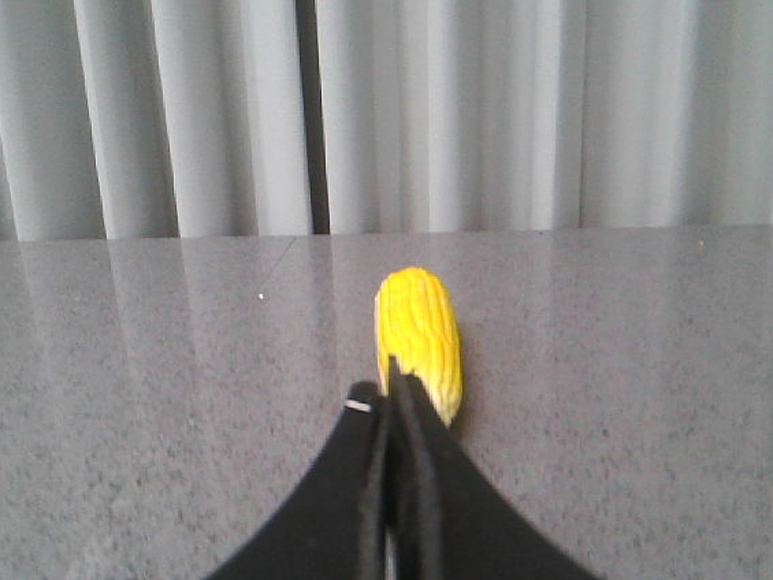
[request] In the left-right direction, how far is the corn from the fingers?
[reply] 0.7 inches right
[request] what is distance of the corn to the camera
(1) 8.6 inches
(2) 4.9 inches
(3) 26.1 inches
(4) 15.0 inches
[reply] (4)
